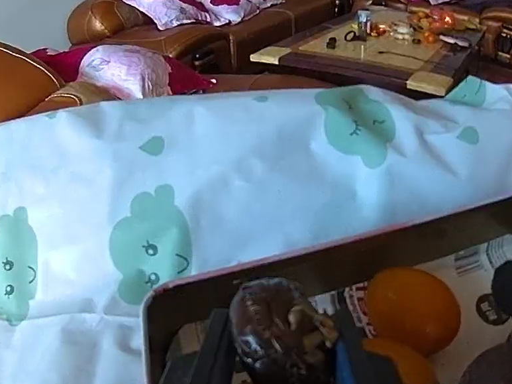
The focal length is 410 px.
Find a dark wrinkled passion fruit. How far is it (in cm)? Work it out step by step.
Pixel: (283, 339)
Edges: (241, 361), (328, 318)
Size in the image = sqrt((328 - 241)^2 + (361 - 318)^2) = 97 px
Actual size ≈ 2.5 cm
Distance = focal length * actual size / size in the image = 410 * 2.5 / 97 = 10.6 cm
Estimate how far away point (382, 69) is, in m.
1.342
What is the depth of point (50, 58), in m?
1.107
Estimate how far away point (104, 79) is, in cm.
108.2
